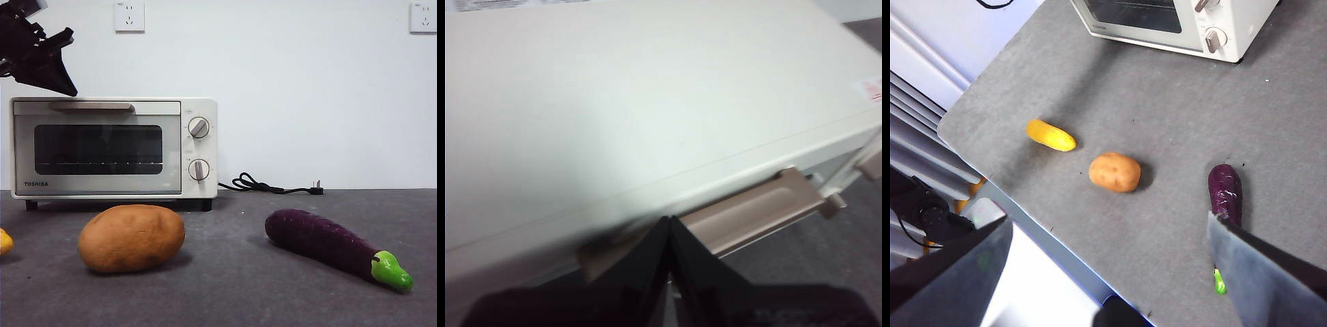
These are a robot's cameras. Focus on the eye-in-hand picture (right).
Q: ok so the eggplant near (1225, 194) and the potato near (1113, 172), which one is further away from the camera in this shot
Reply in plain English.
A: The potato, I'd say.
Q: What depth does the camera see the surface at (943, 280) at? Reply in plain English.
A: It's about 8.3 cm away.
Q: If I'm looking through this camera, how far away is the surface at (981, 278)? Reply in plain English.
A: 10.3 cm.
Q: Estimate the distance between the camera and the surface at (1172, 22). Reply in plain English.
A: Looks like 51.7 cm.
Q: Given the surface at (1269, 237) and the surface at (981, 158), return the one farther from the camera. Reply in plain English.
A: The surface at (981, 158) is deeper.
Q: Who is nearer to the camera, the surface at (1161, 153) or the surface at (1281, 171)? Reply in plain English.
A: The surface at (1281, 171) is nearer the lens.
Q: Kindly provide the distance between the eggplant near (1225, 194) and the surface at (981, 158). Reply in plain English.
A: About 54.1 cm, straight-line.
